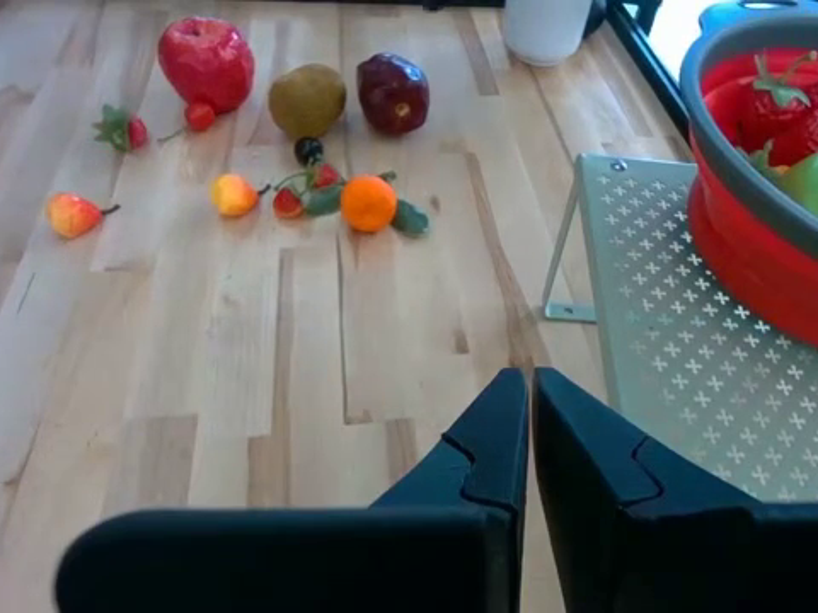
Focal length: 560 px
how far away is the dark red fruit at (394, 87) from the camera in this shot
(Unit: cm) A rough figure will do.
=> The camera is 49 centimetres from the dark red fruit at (394, 87).
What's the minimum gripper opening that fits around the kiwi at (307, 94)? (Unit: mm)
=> Looks like 69 millimetres.
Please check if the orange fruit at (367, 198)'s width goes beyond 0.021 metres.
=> yes
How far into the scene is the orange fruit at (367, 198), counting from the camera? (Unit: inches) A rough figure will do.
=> 17 inches.
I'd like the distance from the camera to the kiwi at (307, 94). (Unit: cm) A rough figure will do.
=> It's about 48 centimetres away.
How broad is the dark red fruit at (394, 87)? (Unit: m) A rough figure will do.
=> My estimate is 0.06 metres.
